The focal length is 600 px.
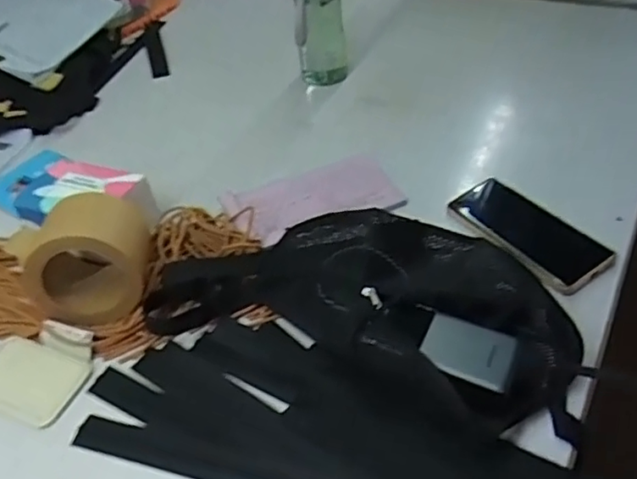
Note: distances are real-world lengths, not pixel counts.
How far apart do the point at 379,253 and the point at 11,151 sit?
0.56 meters

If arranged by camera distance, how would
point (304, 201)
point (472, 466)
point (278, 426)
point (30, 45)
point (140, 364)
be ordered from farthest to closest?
1. point (30, 45)
2. point (304, 201)
3. point (140, 364)
4. point (278, 426)
5. point (472, 466)

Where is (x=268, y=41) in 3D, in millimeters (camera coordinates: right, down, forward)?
(-70, -281, 851)

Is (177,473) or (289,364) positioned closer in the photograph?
(177,473)

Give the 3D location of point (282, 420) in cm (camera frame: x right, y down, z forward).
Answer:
(-3.0, 15.0, 49.9)

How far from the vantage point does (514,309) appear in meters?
0.51

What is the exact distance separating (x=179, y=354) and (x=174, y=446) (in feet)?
0.29

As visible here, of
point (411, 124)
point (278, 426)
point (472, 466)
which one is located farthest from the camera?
point (411, 124)

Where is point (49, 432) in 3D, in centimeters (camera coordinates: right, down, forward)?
(-22.8, 16.3, 51.0)

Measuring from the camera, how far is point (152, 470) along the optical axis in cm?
47.7

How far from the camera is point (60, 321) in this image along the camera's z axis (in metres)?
0.56

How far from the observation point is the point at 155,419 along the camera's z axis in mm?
513

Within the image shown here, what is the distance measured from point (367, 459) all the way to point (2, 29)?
2.841ft

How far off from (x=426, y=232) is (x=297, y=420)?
0.722 ft

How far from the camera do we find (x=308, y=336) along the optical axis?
55.0 centimetres

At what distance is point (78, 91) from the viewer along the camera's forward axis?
918 millimetres

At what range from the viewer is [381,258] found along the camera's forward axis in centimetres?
57.9

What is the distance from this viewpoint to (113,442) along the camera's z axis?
0.50m

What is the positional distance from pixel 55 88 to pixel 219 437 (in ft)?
2.11

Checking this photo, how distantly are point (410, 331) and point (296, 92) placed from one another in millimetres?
565

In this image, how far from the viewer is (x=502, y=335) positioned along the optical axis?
0.48 metres

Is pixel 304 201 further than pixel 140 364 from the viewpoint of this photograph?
Yes

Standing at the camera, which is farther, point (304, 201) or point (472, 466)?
point (304, 201)
